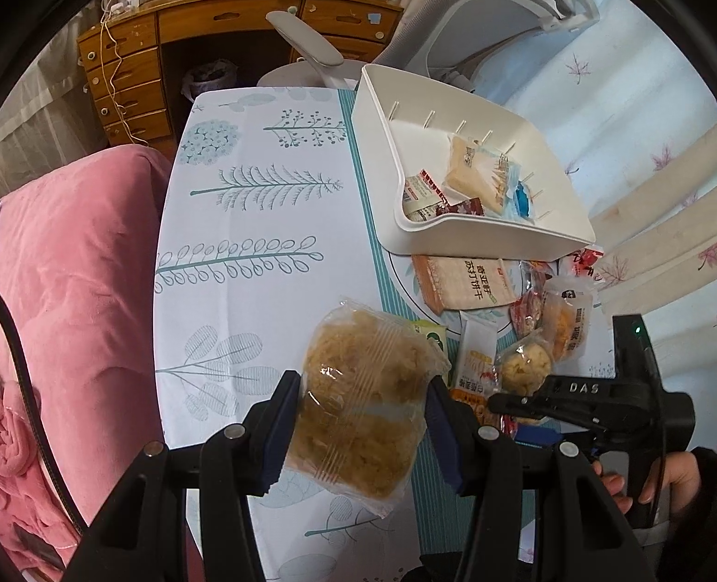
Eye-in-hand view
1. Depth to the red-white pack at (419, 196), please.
Around 11.7 inches
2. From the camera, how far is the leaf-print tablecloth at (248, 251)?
Around 9.5 inches
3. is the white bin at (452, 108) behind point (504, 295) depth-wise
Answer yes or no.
Yes
